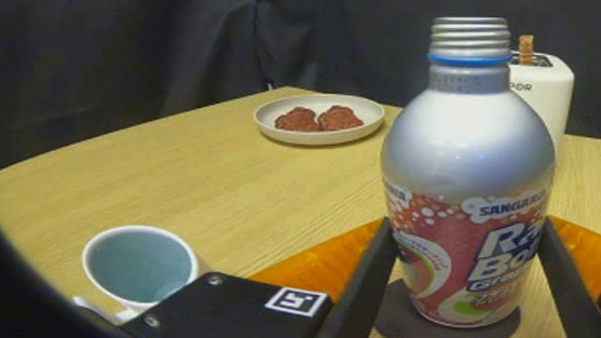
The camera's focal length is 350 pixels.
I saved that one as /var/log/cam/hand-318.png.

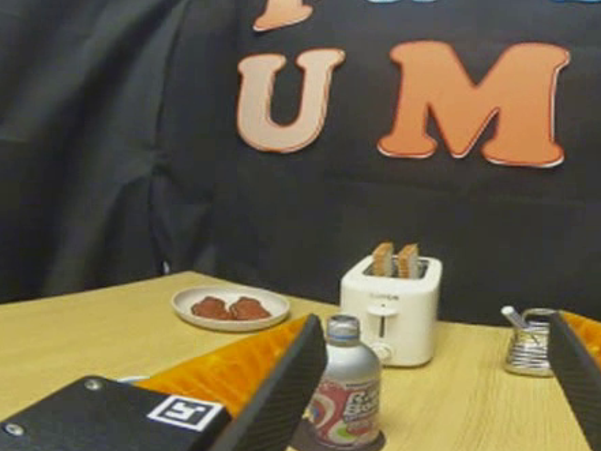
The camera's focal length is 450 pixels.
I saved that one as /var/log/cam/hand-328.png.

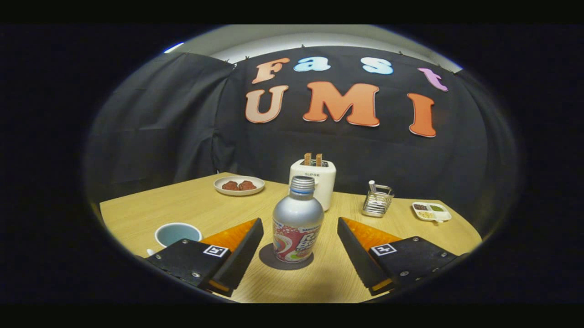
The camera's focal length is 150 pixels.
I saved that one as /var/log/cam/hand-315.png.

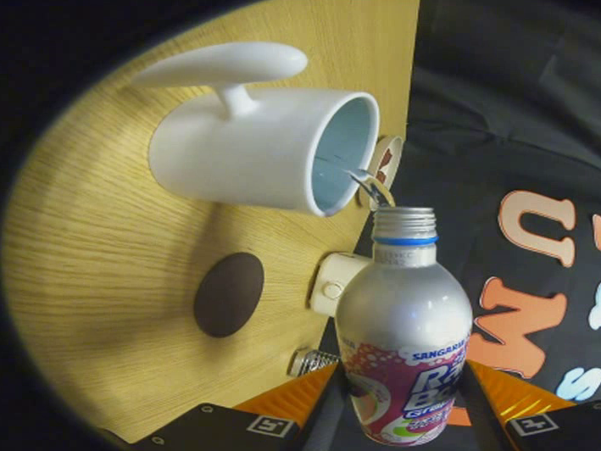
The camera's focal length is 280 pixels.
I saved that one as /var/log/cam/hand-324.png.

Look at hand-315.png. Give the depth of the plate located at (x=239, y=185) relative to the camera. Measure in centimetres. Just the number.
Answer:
58.1
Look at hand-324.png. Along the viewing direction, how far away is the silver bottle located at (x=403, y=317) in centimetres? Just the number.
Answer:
8.7
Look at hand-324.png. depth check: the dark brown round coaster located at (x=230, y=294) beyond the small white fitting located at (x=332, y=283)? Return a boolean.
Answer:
false
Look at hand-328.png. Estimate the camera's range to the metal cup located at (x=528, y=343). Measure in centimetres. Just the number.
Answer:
52.8
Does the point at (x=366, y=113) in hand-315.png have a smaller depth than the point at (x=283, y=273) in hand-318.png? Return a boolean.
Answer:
false
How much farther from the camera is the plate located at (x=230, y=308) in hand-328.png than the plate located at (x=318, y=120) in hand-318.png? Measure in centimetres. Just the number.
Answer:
24.2
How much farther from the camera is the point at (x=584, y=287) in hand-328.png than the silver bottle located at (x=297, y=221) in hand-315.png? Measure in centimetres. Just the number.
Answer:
53.5
